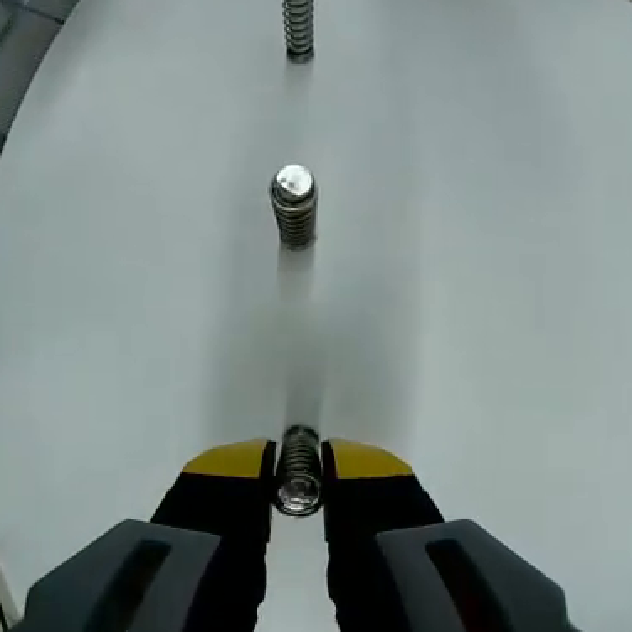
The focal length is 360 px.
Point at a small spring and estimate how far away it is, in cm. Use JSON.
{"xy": [294, 195], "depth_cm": 10.6}
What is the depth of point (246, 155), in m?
0.171
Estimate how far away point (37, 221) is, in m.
0.173
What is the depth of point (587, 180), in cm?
16.1
